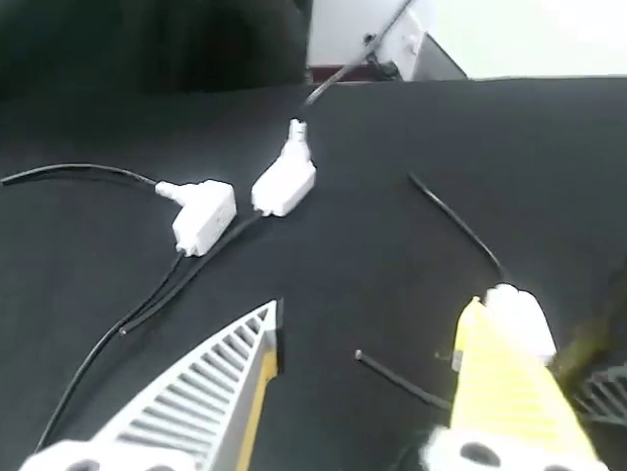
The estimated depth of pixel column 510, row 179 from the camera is three hundred seventy-five millimetres.
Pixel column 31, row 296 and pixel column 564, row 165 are four hundred eight millimetres apart.
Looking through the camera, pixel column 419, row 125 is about four hundred ten millimetres away.
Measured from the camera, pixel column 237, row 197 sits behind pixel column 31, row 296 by sixty-five millimetres.
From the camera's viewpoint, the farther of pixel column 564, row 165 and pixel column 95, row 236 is pixel column 564, row 165.
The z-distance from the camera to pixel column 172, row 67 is four hundred thirty-nine millimetres.
